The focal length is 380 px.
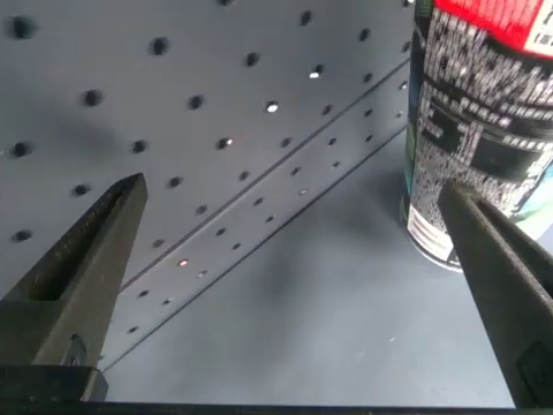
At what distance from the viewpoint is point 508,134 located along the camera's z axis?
0.107m

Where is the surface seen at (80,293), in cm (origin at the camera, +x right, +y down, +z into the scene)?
(-4.3, 1.9, 8.0)

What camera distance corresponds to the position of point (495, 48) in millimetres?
91

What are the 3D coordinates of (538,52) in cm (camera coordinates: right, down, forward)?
(5.9, -3.5, 8.7)

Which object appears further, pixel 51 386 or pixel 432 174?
pixel 432 174

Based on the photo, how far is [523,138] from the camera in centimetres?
10.6

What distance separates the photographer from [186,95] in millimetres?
135

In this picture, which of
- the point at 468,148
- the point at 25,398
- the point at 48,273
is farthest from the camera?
the point at 468,148

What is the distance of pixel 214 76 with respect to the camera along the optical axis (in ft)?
0.453

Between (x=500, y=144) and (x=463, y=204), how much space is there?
20 mm

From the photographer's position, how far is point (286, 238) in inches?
8.52

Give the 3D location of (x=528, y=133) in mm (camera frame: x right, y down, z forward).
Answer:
(69, -20, 105)

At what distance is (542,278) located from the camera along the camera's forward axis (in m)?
0.088

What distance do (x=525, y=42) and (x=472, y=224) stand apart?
4.6 centimetres

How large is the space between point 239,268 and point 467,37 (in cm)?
15.6

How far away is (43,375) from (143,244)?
11.3 centimetres

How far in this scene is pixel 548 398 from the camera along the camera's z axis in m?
0.077

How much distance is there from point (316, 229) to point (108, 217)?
5.33 inches

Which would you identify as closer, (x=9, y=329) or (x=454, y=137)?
(x=9, y=329)

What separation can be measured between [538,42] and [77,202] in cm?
14.3

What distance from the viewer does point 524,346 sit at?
0.084 metres

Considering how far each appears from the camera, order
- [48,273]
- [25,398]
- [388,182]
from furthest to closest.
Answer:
[388,182] > [48,273] > [25,398]

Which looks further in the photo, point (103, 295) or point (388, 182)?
point (388, 182)
